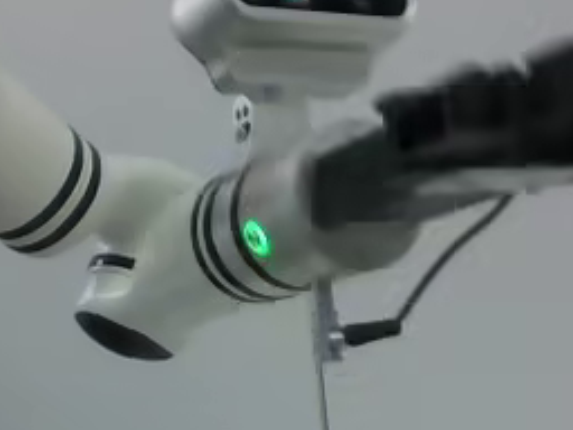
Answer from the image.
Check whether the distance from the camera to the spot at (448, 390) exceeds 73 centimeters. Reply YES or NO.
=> YES
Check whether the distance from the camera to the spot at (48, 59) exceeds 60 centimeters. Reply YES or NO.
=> YES
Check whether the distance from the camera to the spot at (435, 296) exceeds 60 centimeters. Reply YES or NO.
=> YES
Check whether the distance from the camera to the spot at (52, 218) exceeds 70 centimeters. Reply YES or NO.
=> NO
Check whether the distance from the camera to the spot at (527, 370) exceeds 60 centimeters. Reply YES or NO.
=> YES
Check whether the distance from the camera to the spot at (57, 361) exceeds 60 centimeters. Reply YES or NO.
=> YES
